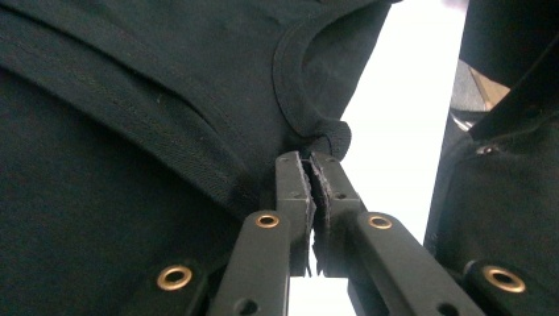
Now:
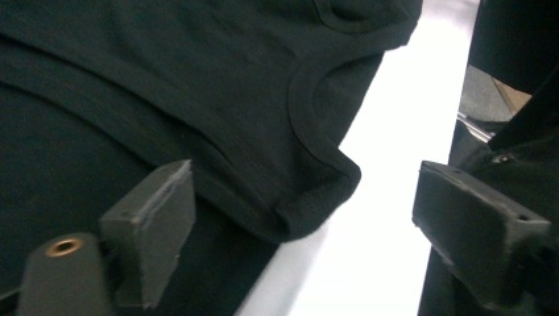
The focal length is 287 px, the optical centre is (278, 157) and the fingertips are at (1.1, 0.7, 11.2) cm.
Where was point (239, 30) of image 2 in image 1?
[219, 0]
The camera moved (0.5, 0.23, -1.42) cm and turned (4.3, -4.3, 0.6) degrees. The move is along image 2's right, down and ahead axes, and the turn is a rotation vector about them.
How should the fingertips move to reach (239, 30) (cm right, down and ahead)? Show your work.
Same point in image 1: (219, 0)
Lens distortion: small
Without the rotation = (219, 0) rotated by (-4.3, 4.3, -0.6) degrees = (241, 29)
Shift in x = 241 - 239 = 2 px, too small to triangulate
Depth by eye ≈ 20.3 cm
Right of the camera = (x - centre x) * depth / focal length = (239 - 278) * 20.3 / 287 = -2.8 cm
Down from the camera = (y - centre y) * depth / focal length = (30 - 157) * 20.3 / 287 = -9.0 cm
From the fingertips = (right, down, depth) - fingertips = (-2.8, -9.0, 20.3) - (1.1, 0.7, 11.2) = (-3.9, -9.7, 9.1) cm
Would the fingertips close on that exact spot? no
